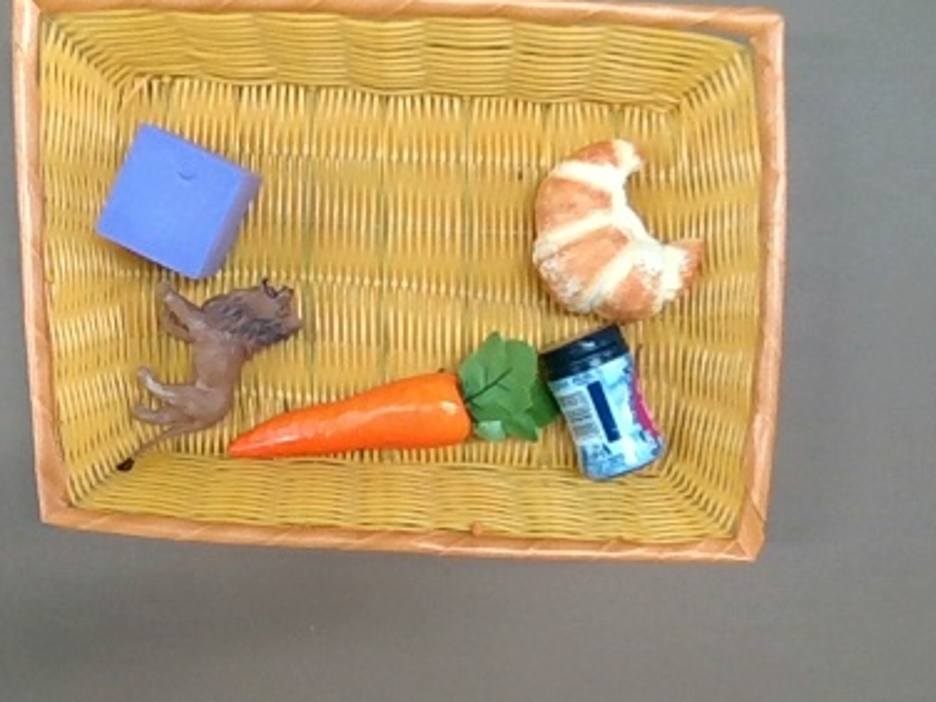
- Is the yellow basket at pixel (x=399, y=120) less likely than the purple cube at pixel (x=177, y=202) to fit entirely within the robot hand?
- Yes.
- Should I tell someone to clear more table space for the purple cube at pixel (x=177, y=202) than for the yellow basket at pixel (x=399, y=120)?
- No.
